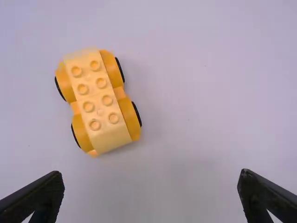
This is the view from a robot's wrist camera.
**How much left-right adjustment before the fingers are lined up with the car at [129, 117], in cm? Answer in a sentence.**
For the fingers to line up with the car at [129, 117], the hand should shift 1.8 centimetres to the left.

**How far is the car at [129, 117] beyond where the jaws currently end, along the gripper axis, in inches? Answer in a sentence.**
Ignoring sideways offset, the car at [129, 117] is ahead of the fingertips along the tool axis by 2.8 inches.

